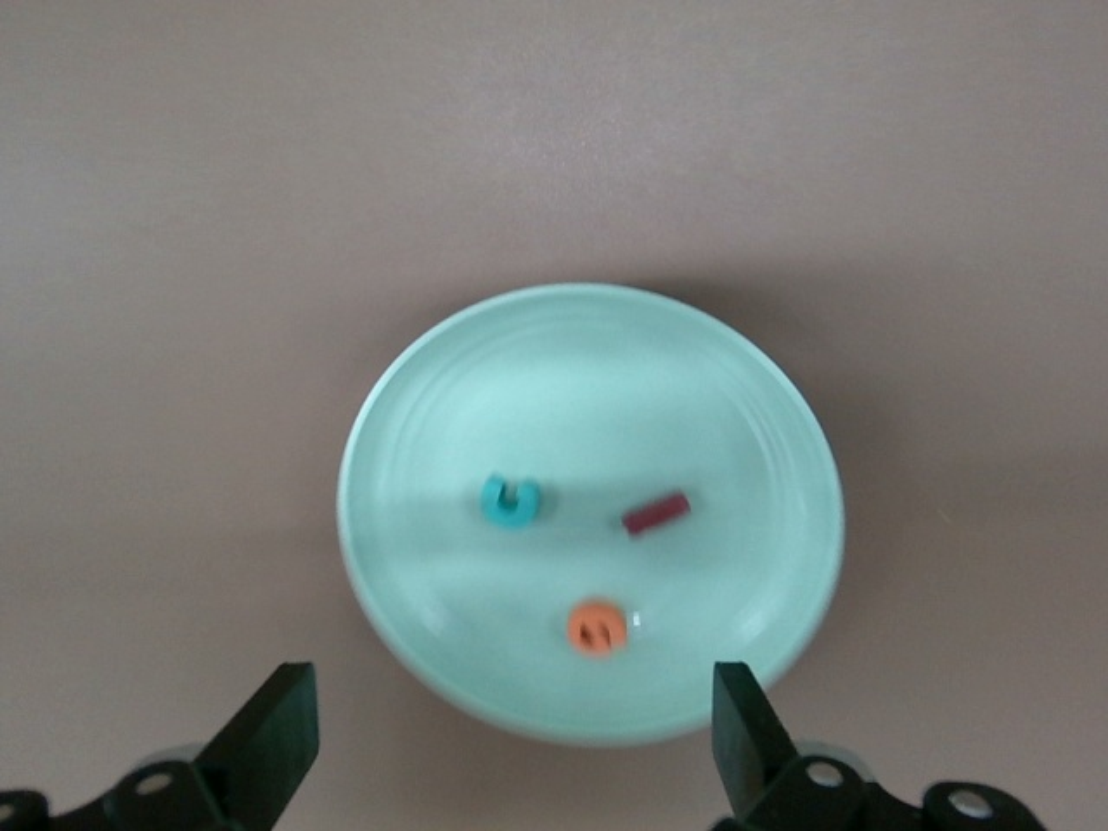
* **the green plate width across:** 0.195m.
